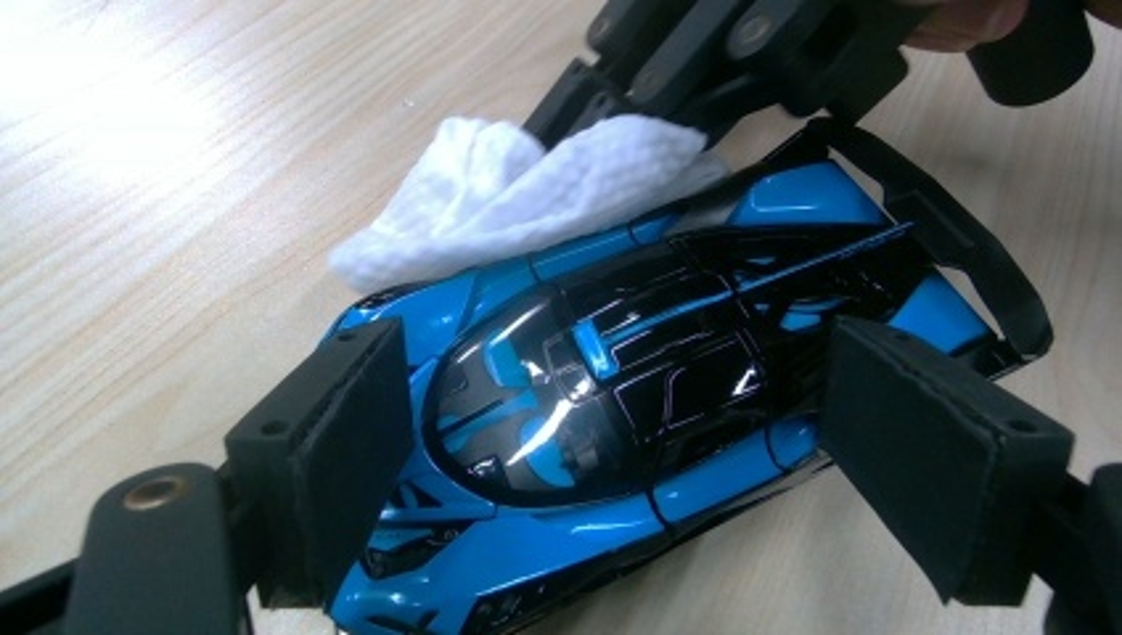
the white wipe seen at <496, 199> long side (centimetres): 7
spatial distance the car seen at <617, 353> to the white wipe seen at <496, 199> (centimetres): 4
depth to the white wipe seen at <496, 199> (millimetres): 112
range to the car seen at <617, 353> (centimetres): 10
